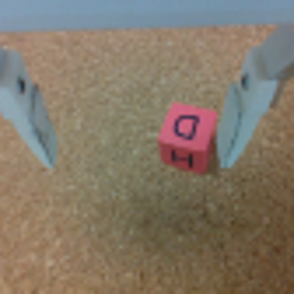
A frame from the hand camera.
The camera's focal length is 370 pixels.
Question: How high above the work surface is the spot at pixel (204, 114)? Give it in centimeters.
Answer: 3.3

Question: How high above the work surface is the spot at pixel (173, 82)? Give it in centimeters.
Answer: 0.0

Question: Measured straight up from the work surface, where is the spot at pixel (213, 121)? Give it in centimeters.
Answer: 3.3

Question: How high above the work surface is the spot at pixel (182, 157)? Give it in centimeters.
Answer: 1.8

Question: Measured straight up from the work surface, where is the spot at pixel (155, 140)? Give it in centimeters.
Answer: 0.0

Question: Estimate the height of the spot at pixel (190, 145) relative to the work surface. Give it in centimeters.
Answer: 3.4

